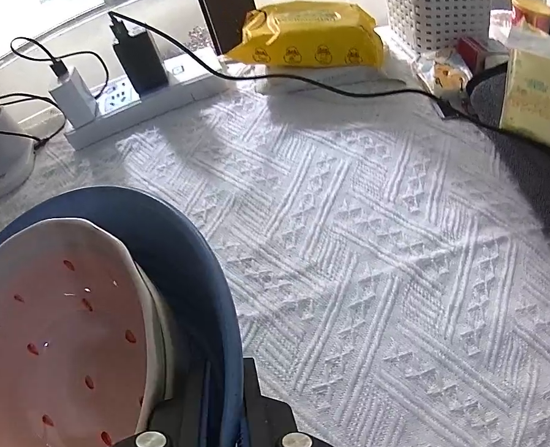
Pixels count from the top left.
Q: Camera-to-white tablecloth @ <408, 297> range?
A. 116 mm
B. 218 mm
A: B. 218 mm
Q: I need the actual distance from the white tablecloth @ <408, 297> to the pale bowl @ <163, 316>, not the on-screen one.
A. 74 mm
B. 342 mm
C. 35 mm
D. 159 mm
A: D. 159 mm
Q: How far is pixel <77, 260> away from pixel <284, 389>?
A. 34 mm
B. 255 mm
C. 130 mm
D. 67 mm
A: C. 130 mm
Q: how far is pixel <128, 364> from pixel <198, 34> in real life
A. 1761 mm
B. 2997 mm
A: A. 1761 mm
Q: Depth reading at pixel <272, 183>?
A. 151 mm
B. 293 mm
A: B. 293 mm
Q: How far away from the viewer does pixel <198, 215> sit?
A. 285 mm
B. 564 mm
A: A. 285 mm
